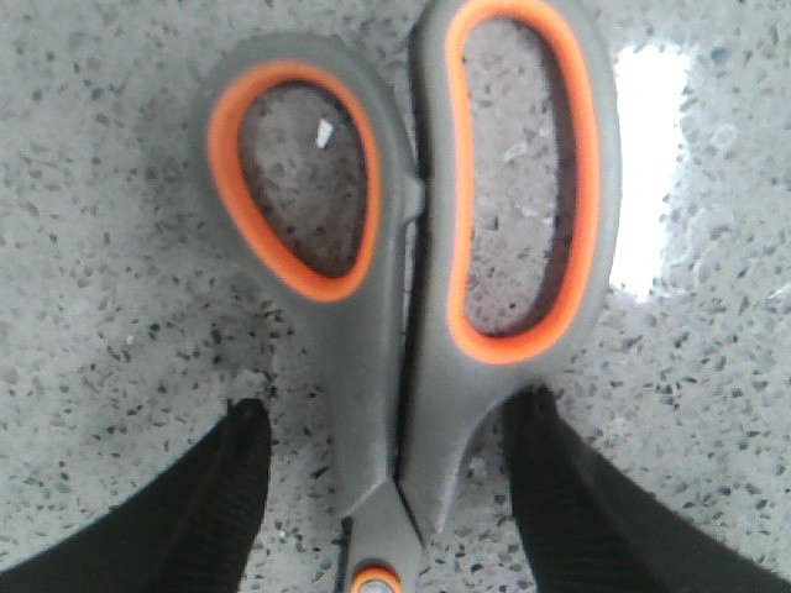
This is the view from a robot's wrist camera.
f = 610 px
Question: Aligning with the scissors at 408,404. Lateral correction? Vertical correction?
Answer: right: 0.003 m / up: 0.006 m

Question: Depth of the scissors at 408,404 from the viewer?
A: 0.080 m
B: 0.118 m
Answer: B

